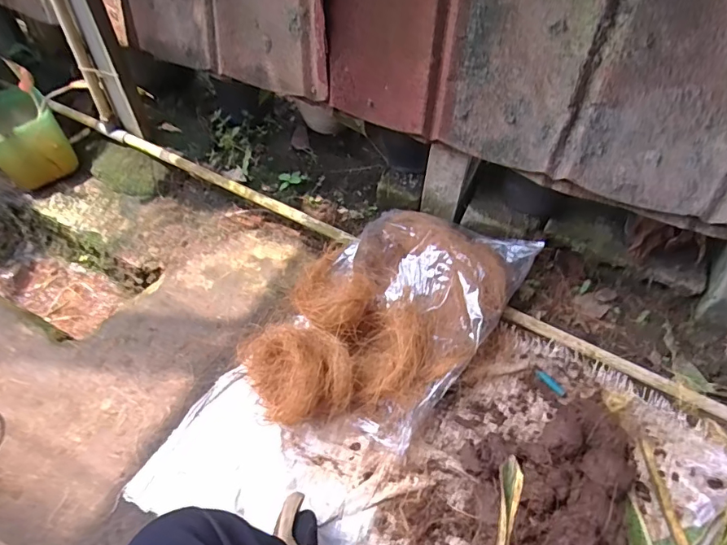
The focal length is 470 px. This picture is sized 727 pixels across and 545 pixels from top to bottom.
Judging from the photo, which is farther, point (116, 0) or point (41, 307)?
point (41, 307)

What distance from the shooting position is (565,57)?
0.59 m

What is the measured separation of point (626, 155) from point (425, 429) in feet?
1.58

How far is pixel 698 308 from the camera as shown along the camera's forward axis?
0.85 metres

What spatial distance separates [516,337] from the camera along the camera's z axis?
0.84 meters

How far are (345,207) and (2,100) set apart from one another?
775 mm

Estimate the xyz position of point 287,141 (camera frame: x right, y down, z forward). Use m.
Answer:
(-0.192, -0.333, 1.200)

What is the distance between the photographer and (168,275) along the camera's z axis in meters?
0.93

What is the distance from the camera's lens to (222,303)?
34.52 inches

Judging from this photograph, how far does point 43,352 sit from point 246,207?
46.5 cm

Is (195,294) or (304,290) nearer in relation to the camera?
(304,290)

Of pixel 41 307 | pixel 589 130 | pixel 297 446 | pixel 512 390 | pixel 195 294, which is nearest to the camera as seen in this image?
pixel 589 130

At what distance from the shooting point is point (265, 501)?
657mm

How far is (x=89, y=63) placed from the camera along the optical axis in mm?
971

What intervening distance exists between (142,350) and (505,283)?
0.64m

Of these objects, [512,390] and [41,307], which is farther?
[41,307]

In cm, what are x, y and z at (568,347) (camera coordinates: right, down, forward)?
(35.6, 13.1, 82.1)

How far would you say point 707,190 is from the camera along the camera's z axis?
1.986 feet

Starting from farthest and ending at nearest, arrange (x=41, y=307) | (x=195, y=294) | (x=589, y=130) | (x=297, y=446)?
(x=41, y=307) > (x=195, y=294) > (x=297, y=446) > (x=589, y=130)

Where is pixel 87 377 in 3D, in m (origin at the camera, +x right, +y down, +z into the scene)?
(-0.454, 0.172, 0.780)

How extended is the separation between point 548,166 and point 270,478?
1.964 ft

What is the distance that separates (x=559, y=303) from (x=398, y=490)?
461 mm

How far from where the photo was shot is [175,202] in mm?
1062
